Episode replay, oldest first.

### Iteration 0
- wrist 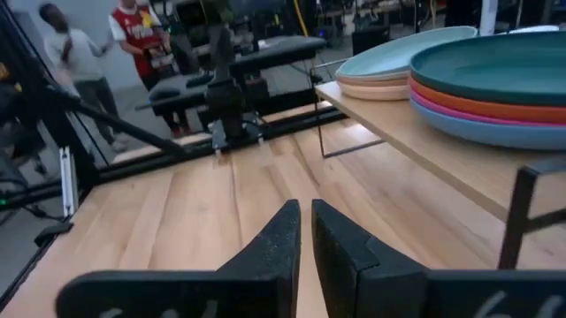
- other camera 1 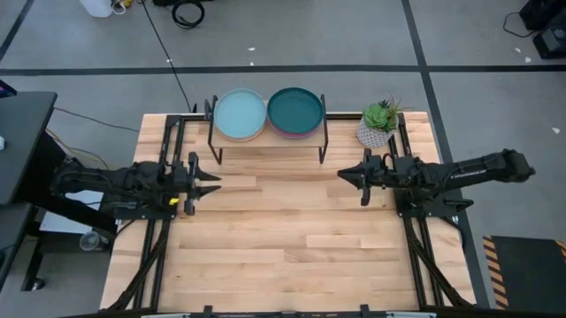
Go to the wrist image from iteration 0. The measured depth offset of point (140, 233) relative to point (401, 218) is 85 mm.

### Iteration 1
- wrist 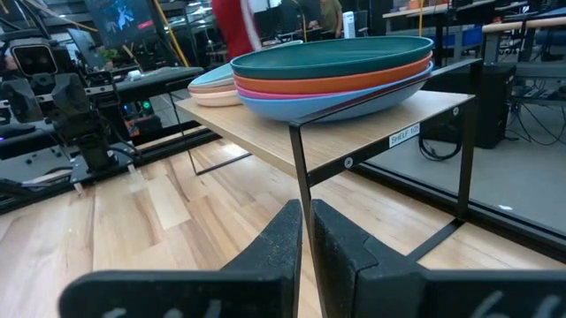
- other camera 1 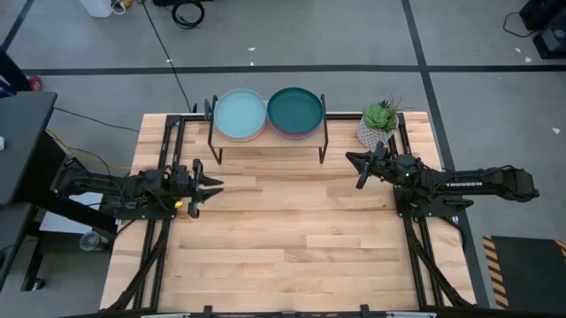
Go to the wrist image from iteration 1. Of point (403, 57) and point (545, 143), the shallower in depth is point (403, 57).
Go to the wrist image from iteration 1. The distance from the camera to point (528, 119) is 2438 mm.
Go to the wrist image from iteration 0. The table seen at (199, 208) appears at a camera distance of 515 mm.
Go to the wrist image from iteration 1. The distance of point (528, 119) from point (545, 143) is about 477 mm.
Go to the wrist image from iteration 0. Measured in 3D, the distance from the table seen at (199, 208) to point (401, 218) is 336 mm.
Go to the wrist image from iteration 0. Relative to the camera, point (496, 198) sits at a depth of 186 mm.
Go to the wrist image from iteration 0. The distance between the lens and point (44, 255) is 477 mm.
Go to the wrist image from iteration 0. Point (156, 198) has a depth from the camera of 575 mm.
